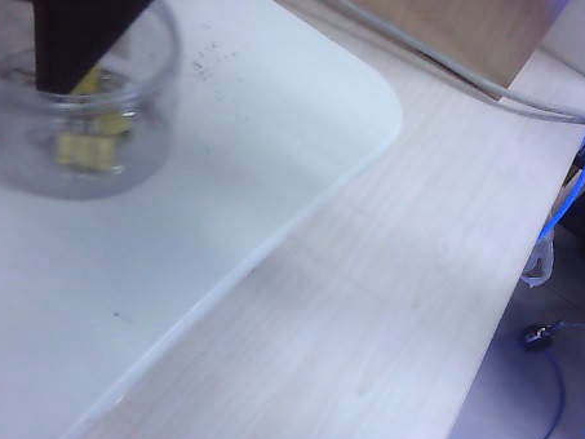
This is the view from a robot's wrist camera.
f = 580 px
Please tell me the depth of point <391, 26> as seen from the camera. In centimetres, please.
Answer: approx. 52.9 centimetres
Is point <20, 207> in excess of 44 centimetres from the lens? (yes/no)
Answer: no
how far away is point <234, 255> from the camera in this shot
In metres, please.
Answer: approx. 0.299 metres
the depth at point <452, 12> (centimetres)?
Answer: approx. 50.5 centimetres
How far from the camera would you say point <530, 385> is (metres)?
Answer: approx. 1.248 metres
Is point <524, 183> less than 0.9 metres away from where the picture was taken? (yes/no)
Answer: yes
